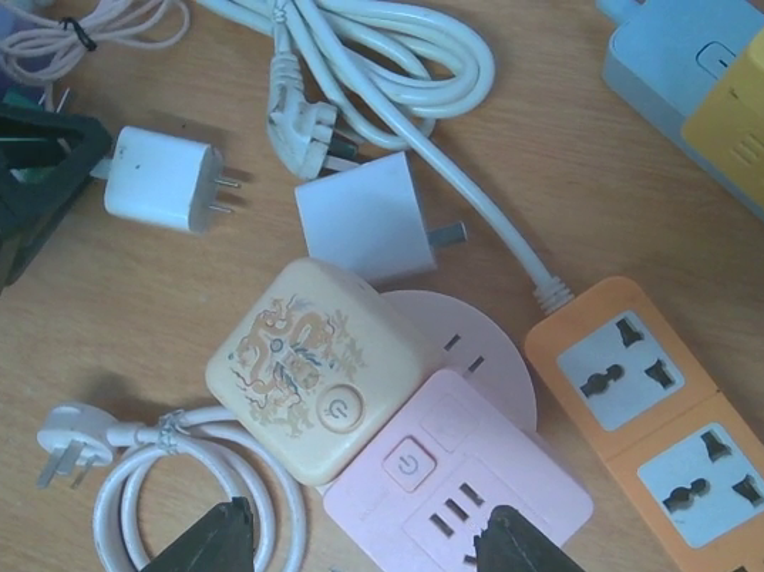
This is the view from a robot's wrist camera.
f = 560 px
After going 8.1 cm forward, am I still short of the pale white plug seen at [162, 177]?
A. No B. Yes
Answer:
B. Yes
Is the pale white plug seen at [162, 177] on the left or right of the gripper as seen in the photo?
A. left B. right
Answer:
A. left
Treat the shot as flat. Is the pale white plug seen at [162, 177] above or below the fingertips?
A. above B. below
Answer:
A. above
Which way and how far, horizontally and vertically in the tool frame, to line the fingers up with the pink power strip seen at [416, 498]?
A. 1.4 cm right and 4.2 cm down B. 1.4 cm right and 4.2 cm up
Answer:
A. 1.4 cm right and 4.2 cm down
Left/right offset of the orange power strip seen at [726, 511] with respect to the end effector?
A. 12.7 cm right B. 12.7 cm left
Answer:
A. 12.7 cm right
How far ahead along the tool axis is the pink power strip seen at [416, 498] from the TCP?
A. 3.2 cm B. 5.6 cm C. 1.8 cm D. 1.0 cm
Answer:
B. 5.6 cm
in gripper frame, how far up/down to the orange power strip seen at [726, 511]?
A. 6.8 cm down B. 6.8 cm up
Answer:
A. 6.8 cm down
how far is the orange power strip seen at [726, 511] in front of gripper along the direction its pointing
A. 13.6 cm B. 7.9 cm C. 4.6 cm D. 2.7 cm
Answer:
B. 7.9 cm
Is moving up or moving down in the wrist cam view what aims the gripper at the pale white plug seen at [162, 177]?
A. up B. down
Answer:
A. up
